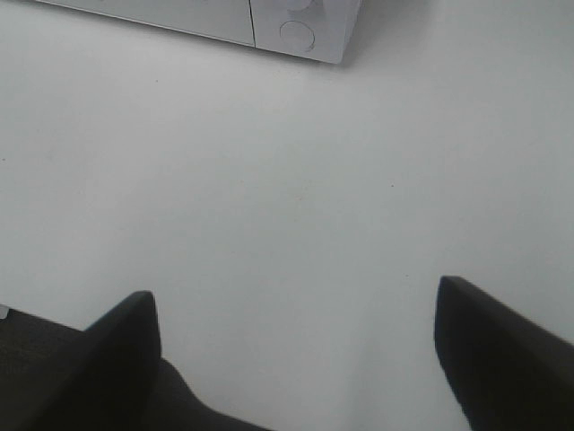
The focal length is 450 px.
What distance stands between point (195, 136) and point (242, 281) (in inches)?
6.10

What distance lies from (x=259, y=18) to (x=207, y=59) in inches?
3.04

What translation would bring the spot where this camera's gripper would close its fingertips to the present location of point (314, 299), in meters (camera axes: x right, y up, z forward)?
(0.023, -0.053, 0.256)

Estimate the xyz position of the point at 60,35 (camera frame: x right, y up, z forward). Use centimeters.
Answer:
(-24.7, 17.8, 49.4)

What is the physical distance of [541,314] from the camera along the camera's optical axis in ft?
1.229

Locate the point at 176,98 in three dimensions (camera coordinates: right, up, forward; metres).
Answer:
(-0.113, 0.103, 0.461)

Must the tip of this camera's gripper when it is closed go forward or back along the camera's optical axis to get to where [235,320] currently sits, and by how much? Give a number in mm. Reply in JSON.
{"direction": "forward", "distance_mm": 248}

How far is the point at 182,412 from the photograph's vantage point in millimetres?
340

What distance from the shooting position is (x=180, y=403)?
34.2 cm

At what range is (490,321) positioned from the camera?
0.097 meters

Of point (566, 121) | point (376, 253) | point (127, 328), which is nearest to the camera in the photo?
point (127, 328)

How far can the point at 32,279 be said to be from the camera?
1.250ft

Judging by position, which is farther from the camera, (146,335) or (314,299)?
(314,299)

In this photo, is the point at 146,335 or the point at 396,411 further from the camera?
the point at 396,411

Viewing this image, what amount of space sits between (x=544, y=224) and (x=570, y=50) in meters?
0.224

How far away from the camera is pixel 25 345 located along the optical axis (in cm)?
35.9

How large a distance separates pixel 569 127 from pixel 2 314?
552mm

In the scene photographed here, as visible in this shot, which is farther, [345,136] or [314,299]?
[345,136]

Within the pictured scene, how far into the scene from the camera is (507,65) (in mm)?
490

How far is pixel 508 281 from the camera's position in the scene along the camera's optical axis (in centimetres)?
38.6

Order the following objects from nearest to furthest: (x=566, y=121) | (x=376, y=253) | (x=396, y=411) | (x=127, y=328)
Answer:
1. (x=127, y=328)
2. (x=396, y=411)
3. (x=376, y=253)
4. (x=566, y=121)

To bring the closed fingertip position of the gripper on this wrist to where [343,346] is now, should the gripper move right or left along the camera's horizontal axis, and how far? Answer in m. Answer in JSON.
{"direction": "right", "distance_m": 0.045}

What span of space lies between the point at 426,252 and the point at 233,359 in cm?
18.7

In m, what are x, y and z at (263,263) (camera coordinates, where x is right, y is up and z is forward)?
(-0.021, -0.056, 0.389)

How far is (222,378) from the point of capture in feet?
1.145

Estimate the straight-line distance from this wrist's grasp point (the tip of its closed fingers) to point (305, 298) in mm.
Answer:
262

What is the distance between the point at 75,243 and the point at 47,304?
0.178ft
